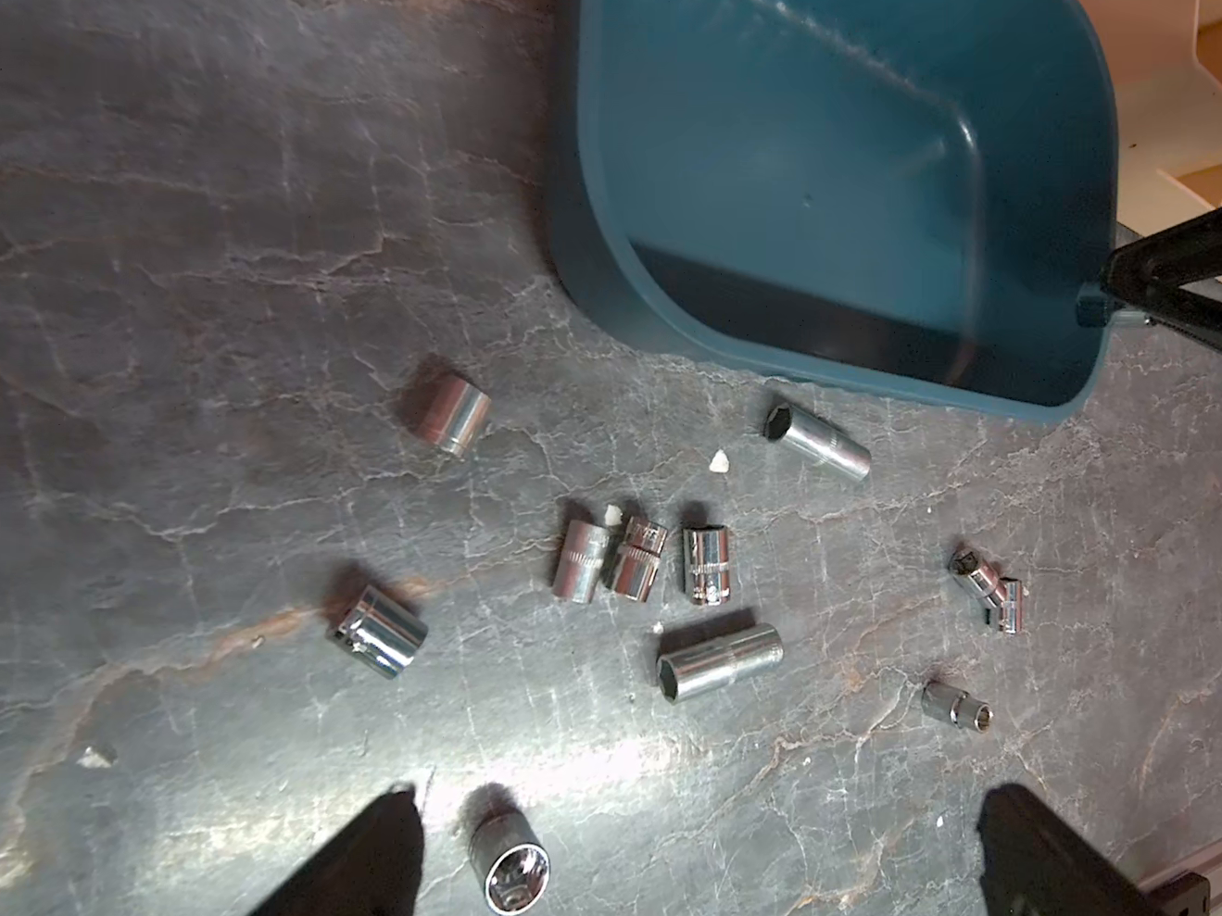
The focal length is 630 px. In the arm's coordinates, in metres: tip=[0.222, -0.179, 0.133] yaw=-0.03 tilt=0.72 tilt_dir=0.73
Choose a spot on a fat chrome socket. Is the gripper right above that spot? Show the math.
Fat chrome socket: pixel (376, 633)
Where the gripper would land: (491, 636)
Gap right in the image ≈ -0.034 m
Gap up in the image ≈ 0.009 m
Image right, in the arm's axes = (cos(yaw), sin(yaw)) = (cos(-0.03), sin(-0.03)) = (1.000, -0.030)
Image up, in the arm's axes = (-sin(yaw), cos(yaw)) = (0.030, 1.000)
Move = gap right * image right + gap up * image up = -0.034 * (1.000, -0.030) + 0.009 * (0.030, 1.000) = (-0.034, 0.010) m
Target = tip + move = (0.222, -0.179) + (-0.034, 0.010) = (0.188, -0.169) m
Length of the move = sqrt((-0.034)^2 + 0.010^2) = 0.035 m
Lined up (within 0.02 m)? 0.035 >= 0.02, so no
